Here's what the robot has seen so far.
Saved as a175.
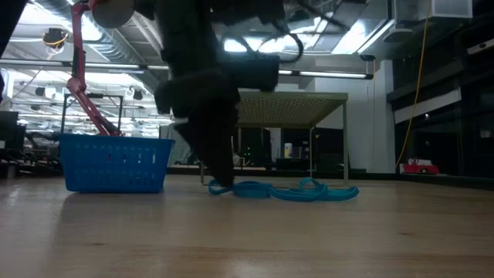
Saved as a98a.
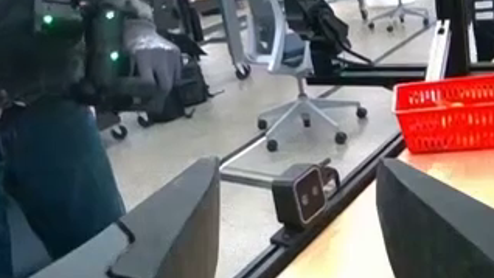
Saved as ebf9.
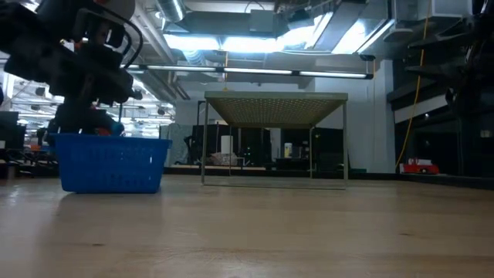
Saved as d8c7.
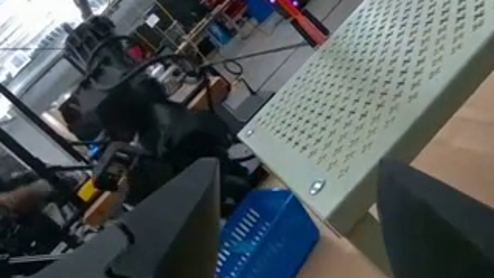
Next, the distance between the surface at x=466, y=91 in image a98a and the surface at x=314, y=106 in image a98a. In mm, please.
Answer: 2445 mm
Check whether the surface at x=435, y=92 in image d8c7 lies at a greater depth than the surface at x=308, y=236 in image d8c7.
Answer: no
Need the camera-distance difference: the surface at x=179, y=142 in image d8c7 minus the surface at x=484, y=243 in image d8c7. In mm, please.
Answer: 513 mm
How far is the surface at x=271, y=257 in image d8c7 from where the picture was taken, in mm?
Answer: 493 mm
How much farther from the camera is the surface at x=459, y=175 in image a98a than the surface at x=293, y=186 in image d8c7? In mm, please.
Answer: 251 mm
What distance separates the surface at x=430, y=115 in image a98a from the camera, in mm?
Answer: 571 mm
